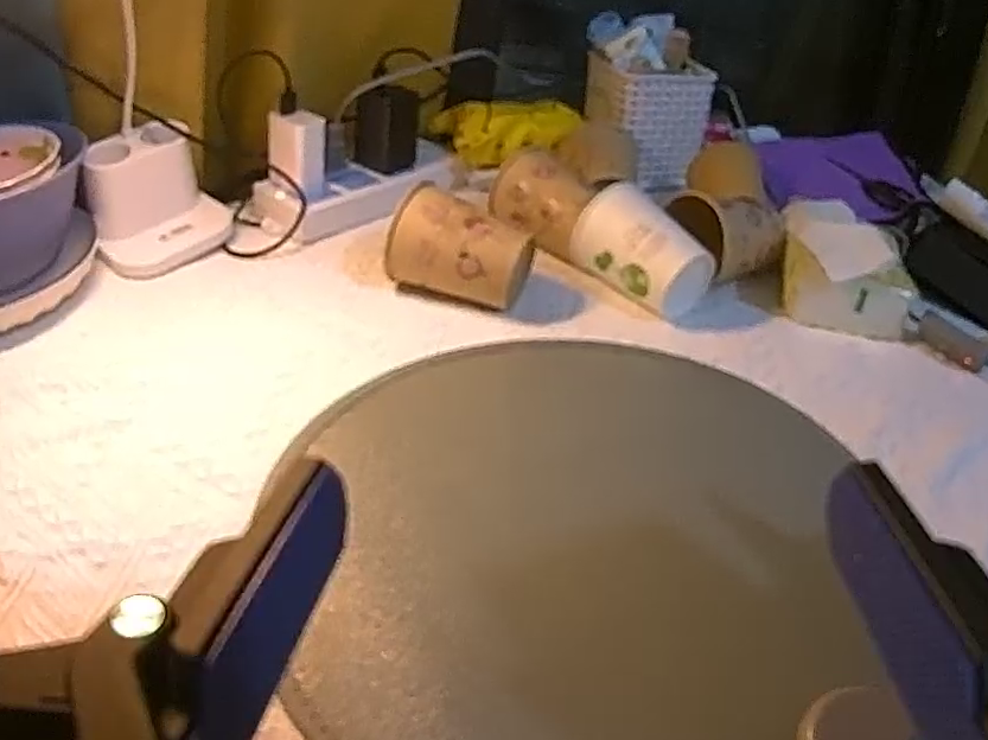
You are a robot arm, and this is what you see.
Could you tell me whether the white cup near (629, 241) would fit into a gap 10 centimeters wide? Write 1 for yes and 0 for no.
1

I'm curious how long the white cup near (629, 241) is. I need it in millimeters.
roughly 99 millimeters

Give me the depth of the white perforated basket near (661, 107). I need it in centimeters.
roughly 65.1 centimeters

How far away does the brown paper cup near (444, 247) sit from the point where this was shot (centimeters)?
roughly 44.8 centimeters

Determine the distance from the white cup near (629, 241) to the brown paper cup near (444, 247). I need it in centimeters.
roughly 12.2 centimeters

